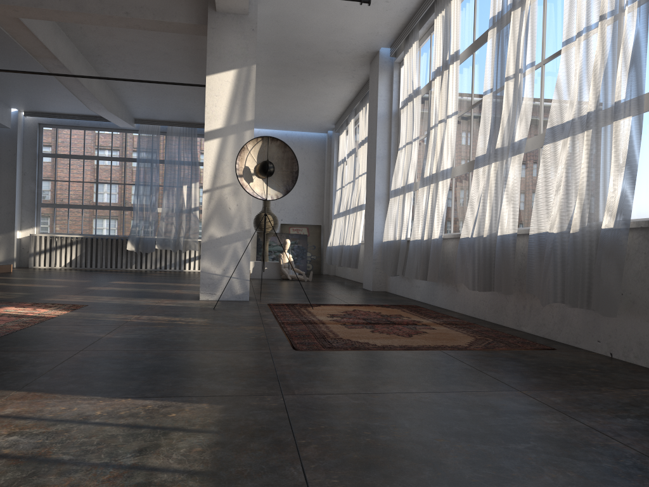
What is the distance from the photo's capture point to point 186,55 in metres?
9.77

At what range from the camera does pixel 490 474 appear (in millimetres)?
1608

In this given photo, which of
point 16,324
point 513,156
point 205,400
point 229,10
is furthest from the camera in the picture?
point 229,10

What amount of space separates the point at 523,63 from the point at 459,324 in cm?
233

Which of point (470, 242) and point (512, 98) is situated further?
point (470, 242)

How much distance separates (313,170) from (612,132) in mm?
12677

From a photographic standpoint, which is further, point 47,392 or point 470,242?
point 470,242

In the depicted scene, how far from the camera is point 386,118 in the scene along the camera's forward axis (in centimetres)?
929

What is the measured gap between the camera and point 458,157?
21.7ft

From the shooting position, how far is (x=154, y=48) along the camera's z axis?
947cm

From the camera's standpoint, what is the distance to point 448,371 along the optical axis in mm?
3023

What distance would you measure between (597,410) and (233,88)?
18.8 feet

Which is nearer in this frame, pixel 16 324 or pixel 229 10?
pixel 16 324

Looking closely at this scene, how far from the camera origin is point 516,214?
464 cm

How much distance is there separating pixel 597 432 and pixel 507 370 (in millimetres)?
1074

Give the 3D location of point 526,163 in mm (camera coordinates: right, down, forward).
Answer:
(1593, -825, 5008)

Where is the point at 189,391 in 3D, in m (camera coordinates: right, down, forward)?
(-0.69, 0.59, 2.43)

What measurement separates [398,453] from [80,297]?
5949mm

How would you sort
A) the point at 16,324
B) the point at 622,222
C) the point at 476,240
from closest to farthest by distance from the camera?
the point at 622,222 → the point at 16,324 → the point at 476,240

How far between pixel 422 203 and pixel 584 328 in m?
3.52

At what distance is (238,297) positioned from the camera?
6829 millimetres

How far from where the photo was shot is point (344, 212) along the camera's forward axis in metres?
12.9

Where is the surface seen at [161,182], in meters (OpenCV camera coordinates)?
(-5.03, -1.96, 15.14)
